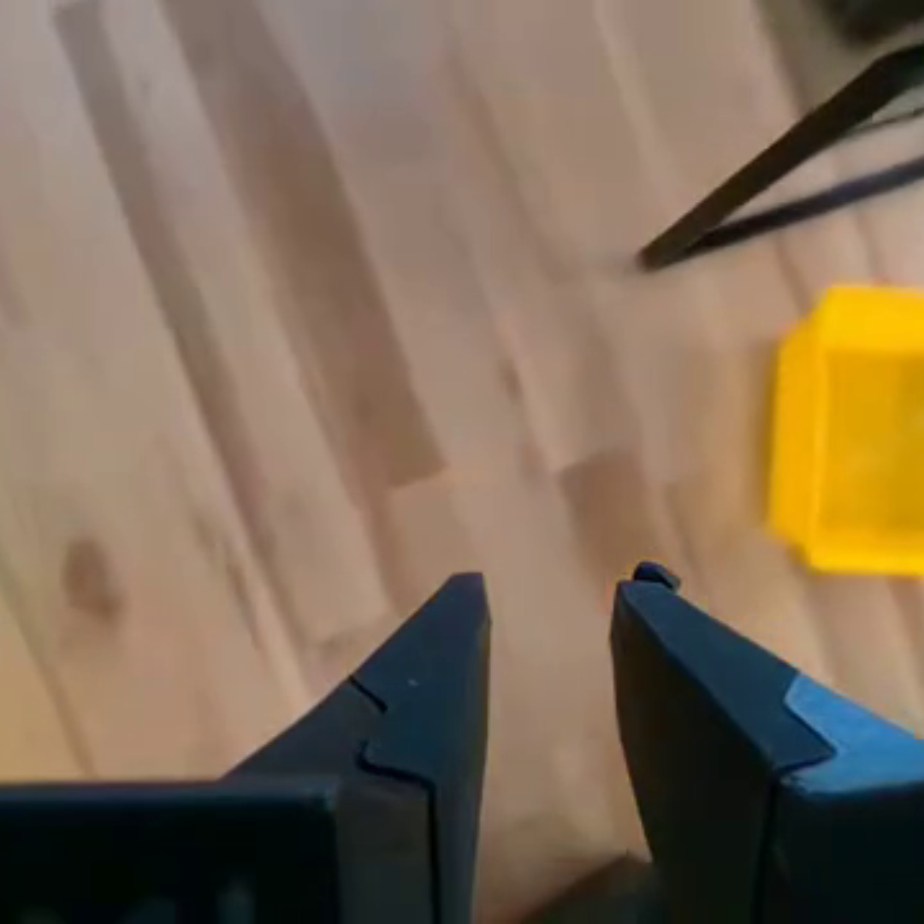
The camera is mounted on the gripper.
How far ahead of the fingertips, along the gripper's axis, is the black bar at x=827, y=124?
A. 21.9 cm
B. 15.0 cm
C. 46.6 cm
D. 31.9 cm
B
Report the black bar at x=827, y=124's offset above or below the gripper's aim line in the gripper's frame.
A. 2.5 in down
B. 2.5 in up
B
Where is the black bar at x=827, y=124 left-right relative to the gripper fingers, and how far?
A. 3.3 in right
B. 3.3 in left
A
